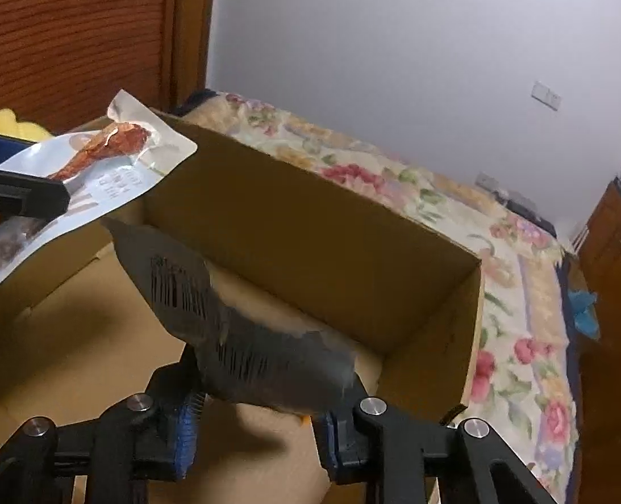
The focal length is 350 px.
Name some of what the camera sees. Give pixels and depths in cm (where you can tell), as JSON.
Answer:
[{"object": "box", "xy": [321, 234], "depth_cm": 24.5}, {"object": "barcode", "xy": [230, 331]}]

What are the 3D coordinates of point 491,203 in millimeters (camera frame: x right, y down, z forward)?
(660, -169, 1139)

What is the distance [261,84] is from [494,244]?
64.53 inches

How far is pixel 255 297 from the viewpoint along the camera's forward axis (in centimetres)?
29.5

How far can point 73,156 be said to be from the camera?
0.469 ft

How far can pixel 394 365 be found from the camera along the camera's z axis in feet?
0.79

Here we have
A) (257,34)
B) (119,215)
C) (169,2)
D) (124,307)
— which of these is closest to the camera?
(124,307)

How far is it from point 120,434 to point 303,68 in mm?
2052

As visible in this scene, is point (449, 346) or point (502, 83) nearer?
point (449, 346)

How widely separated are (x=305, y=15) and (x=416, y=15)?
1.985ft

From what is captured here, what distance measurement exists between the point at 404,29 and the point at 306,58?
0.58 meters

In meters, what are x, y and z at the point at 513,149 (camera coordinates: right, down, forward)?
(1.122, -0.536, 1.614)

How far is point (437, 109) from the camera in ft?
5.47

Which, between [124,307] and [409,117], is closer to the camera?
[124,307]

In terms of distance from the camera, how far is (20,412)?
162mm

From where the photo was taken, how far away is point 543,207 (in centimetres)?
170.6

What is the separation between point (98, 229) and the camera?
10.63 inches

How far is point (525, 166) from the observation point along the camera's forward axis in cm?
163.1
